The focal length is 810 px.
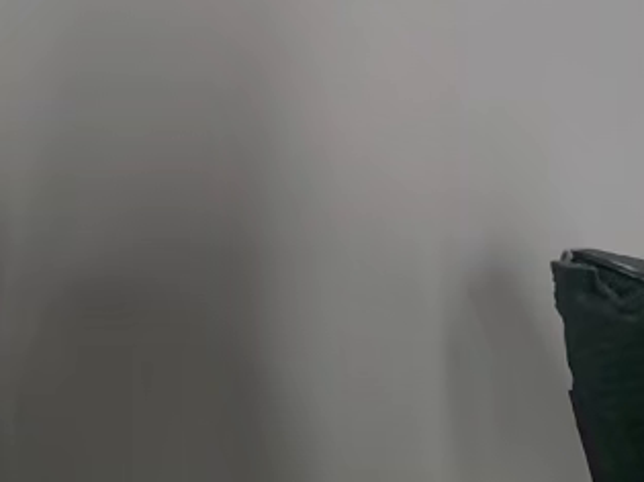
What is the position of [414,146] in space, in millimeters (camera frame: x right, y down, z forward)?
(14, -15, 126)

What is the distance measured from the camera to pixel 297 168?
12.0cm

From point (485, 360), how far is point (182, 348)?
4.2cm

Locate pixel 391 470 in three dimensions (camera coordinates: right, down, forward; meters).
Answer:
(0.009, 0.030, 0.110)

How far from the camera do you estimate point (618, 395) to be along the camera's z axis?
90 millimetres

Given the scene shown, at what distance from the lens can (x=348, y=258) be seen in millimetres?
118

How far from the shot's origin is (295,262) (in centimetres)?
11.6

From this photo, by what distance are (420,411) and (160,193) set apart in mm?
47

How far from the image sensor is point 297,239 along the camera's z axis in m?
0.117

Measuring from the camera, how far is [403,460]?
4.34 inches

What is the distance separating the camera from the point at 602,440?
92 millimetres

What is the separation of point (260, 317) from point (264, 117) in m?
0.031

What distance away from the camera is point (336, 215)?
0.120 metres

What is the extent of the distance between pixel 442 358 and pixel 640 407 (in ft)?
0.109

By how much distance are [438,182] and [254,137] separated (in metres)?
0.028

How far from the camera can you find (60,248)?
0.354 feet

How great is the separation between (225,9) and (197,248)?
3.9 centimetres

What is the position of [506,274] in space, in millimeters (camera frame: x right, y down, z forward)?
(26, 5, 122)
